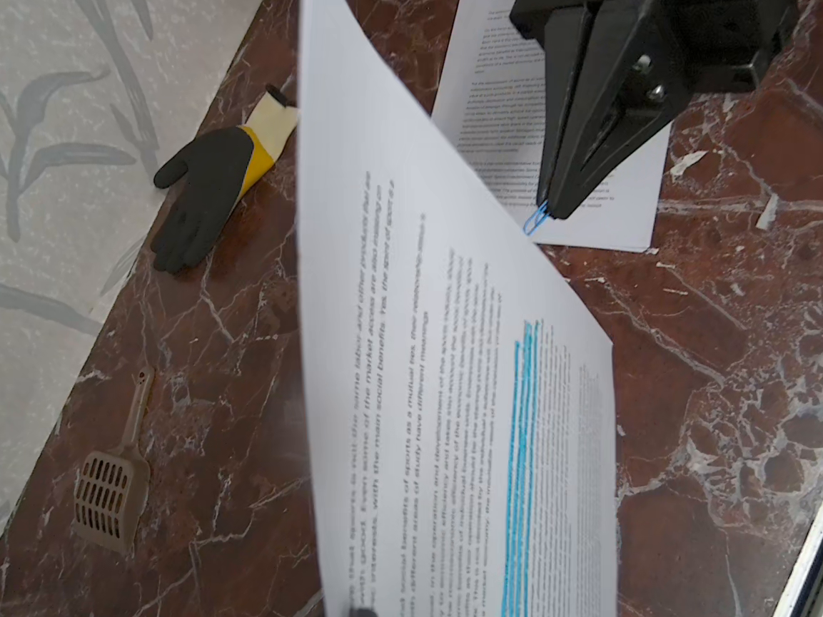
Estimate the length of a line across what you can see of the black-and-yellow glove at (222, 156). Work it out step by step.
Physical size ≈ 23.9 cm
Edges: (154, 251), (273, 87)
Size in the image = √((273 - 154)² + (251 - 87)²) = 203 px
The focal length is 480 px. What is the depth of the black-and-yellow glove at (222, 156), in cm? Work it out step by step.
Depth = focal length × physical size / size in the image = 480 × 23.9 / 203 = 56.5 cm
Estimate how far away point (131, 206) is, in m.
0.638
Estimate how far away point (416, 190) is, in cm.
12.0
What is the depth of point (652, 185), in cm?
39.1
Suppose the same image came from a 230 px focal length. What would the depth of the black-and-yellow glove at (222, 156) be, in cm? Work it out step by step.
Depth = focal length × physical size / size in the image = 230 × 23.9 / 203 = 27.1 cm
